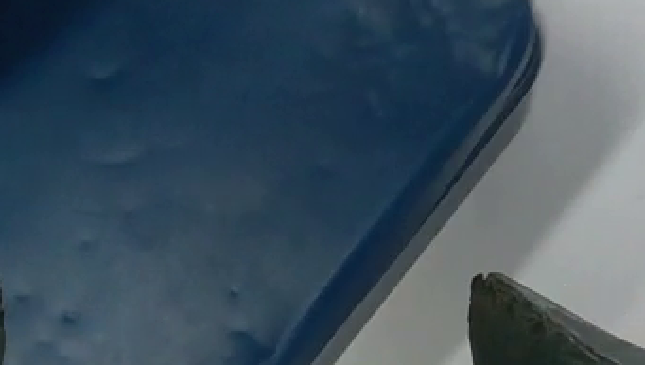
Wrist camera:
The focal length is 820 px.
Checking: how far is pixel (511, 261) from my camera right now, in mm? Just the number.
269
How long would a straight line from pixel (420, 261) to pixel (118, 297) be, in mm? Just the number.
103
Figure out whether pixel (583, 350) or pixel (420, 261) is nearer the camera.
pixel (583, 350)
